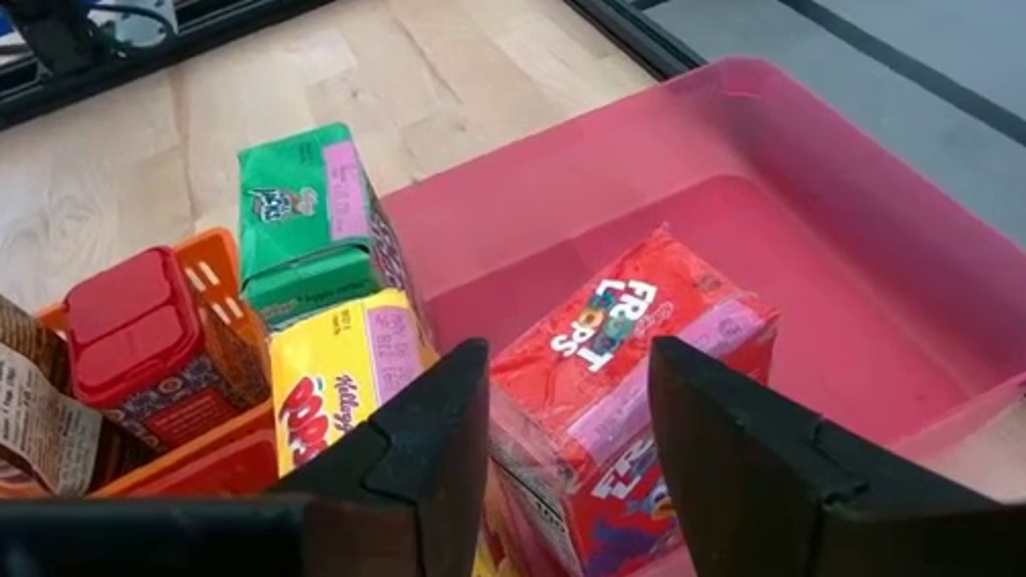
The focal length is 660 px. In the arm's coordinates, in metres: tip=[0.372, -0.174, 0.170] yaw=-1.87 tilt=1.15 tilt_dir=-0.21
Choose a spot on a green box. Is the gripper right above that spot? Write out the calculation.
Green box: pixel (321, 247)
Going straight down, the gripper lands at: (592, 485)
Offset right in the picture ≈ -0.074 m
Offset up in the picture ≈ 0.077 m
Picture right, in the arm's axes = (cos(yaw), sin(yaw)) = (cos(-1.87), sin(-1.87)) = (-0.295, -0.956)
Picture up, in the arm's axes = (-sin(yaw), cos(yaw)) = (0.956, -0.295)
Move = offset right × picture right + offset up × picture up = -0.074 × (-0.295, -0.956) + 0.077 × (0.956, -0.295) = (0.095, 0.048) m
New position = tip + move = (0.372, -0.174) + (0.095, 0.048) = (0.467, -0.126) m
Length of the move = √(0.095² + 0.048²) = 0.106 m
Lined up (within 0.02 m)? 0.106 ≥ 0.02, so no
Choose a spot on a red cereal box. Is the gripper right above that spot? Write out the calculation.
Red cereal box: pixel (574, 451)
Going straight down, the gripper lands at: (592, 485)
Offset right in the picture ≈ -0.003 m
Offset up in the picture ≈ 0.005 m
Picture right, in the arm's axes = (cos(yaw), sin(yaw)) = (cos(-1.87), sin(-1.87)) = (-0.295, -0.956)
Picture up, in the arm's axes = (-sin(yaw), cos(yaw)) = (0.956, -0.295)
Move = offset right × picture right + offset up × picture up = -0.003 × (-0.295, -0.956) + 0.005 × (0.956, -0.295) = (0.006, 0.001) m
New position = tip + move = (0.372, -0.174) + (0.006, 0.001) = (0.378, -0.173) m
Length of the move = √(0.006² + 0.001²) = 0.006 m
Lined up (within 0.02 m)? 0.006 < 0.02, so yes
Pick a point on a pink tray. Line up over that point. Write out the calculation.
Pink tray: pixel (933, 325)
Going straight down, the gripper lands at: (592, 485)
Offset right in the picture ≈ 0.139 m
Offset up in the picture ≈ 0.105 m
Picture right, in the arm's axes = (cos(yaw), sin(yaw)) = (cos(-1.87), sin(-1.87)) = (-0.295, -0.956)
Picture up, in the arm's axes = (-sin(yaw), cos(yaw)) = (0.956, -0.295)
Move = offset right × picture right + offset up × picture up = 0.139 × (-0.295, -0.956) + 0.105 × (0.956, -0.295) = (0.059, -0.164) m
New position = tip + move = (0.372, -0.174) + (0.059, -0.164) = (0.431, -0.338) m
Length of the move = √(0.059² + (-0.164)²) = 0.174 m
Lined up before moving (within 0.02 m)? 0.174 ≥ 0.02, so no
